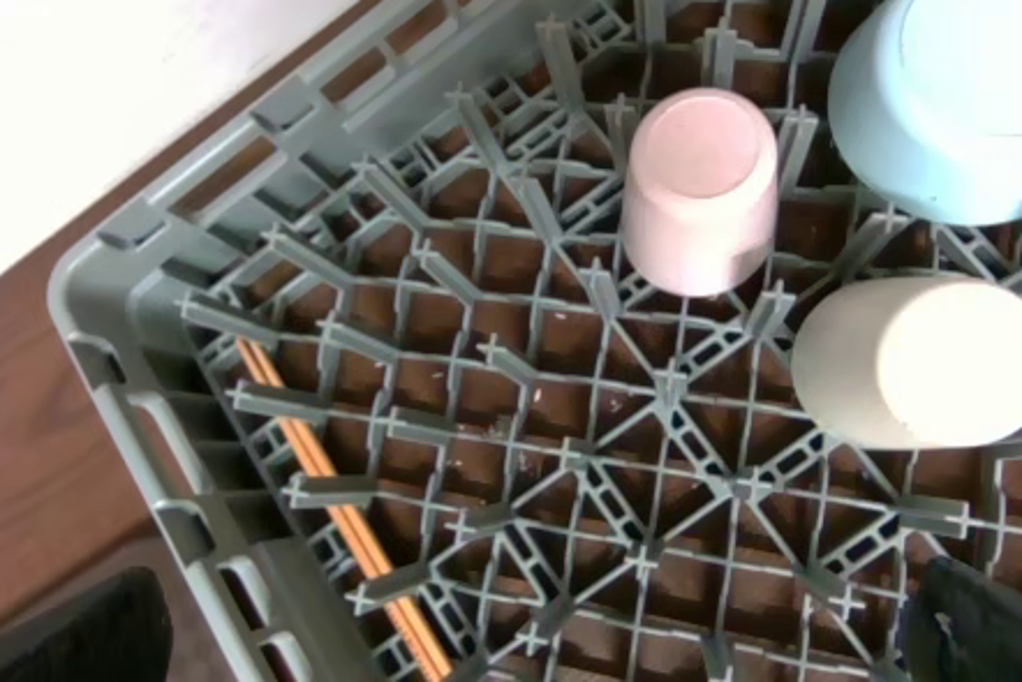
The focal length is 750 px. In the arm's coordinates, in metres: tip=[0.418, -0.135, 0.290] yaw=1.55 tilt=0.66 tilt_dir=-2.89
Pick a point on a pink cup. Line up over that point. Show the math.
Pink cup: pixel (699, 220)
Going straight down, the gripper lands at: (643, 542)
Offset right in the image ≈ 0.029 m
Offset up in the image ≈ 0.128 m
Image right, in the arm's axes = (cos(yaw), sin(yaw)) = (cos(1.55), sin(1.55)) = (0.021, 1.000)
Image up, in the arm's axes = (-sin(yaw), cos(yaw)) = (-1.000, 0.021)
Move = offset right × image right + offset up × image up = 0.029 × (0.021, 1.000) + 0.128 × (-1.000, 0.021) = (-0.127, 0.032) m
Target = tip + move = (0.418, -0.135) + (-0.127, 0.032) = (0.291, -0.103) m
Length of the move = √((-0.127)² + 0.032²) = 0.131 m
Lined up to begin with (within 0.02 m)? 0.131 ≥ 0.02, so no
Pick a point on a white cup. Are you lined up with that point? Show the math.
White cup: pixel (919, 366)
Going straight down, the gripper lands at: (643, 542)
Offset right in the image ≈ 0.099 m
Offset up in the image ≈ 0.063 m
Image right, in the arm's axes = (cos(yaw), sin(yaw)) = (cos(1.55), sin(1.55)) = (0.021, 1.000)
Image up, in the arm's axes = (-sin(yaw), cos(yaw)) = (-1.000, 0.021)
Move = offset right × image right + offset up × image up = 0.099 × (0.021, 1.000) + 0.063 × (-1.000, 0.021) = (-0.061, 0.100) m
Target = tip + move = (0.418, -0.135) + (-0.061, 0.100) = (0.357, -0.035) m
Length of the move = √((-0.061)² + 0.100²) = 0.117 m
Lined up (within 0.02 m)? 0.117 ≥ 0.02, so no
